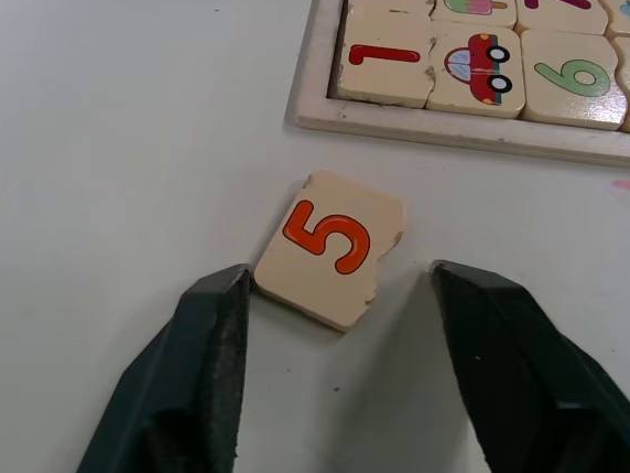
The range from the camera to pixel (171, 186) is 11.5 centimeters.
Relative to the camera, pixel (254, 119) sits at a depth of 12.5 centimeters.
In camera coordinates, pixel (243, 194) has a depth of 11.4 centimeters.
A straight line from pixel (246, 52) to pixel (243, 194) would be 5.3 centimeters long.
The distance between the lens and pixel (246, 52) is 13.7 centimeters.
